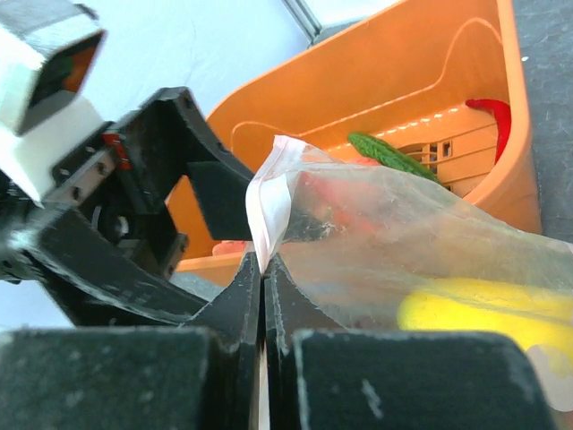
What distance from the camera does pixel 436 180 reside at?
0.402 meters

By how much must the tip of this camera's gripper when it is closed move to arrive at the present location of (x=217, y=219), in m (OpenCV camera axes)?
(-0.036, -0.015, 0.097)

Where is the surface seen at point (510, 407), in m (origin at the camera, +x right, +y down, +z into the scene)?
(0.018, 0.015, 0.031)

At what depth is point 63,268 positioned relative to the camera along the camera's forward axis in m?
0.123

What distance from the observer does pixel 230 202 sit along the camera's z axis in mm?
236

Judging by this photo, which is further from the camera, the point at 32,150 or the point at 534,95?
the point at 534,95

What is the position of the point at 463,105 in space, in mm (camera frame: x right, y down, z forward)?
(205, -127, 459)

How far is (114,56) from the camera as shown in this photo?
2.222 feet

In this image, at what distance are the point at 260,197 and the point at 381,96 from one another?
1.303 feet

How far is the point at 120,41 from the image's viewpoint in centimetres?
67.7

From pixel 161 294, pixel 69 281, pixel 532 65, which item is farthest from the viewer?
pixel 532 65

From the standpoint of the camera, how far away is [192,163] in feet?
0.738

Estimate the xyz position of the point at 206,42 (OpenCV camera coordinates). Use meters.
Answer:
(-0.163, -0.349, 0.775)

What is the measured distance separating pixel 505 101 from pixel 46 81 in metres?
0.416

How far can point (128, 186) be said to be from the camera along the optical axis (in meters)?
0.193

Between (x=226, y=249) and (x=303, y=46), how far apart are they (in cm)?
65.7

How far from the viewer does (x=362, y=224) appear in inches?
7.26

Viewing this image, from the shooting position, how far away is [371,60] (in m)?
0.444

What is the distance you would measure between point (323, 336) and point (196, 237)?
18.34 inches

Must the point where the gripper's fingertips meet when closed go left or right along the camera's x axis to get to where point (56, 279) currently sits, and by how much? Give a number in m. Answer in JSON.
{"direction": "left", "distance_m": 0.071}

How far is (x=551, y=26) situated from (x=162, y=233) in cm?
52.3

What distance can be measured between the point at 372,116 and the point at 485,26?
0.550 ft

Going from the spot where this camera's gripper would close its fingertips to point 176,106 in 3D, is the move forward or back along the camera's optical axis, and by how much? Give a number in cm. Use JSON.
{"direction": "forward", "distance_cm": 5.7}

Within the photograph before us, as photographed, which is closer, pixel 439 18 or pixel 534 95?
pixel 439 18

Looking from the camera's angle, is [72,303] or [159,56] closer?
[72,303]

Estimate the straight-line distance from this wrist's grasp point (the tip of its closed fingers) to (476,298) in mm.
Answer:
158

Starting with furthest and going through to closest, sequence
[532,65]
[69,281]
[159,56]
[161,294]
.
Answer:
[159,56] → [532,65] → [161,294] → [69,281]
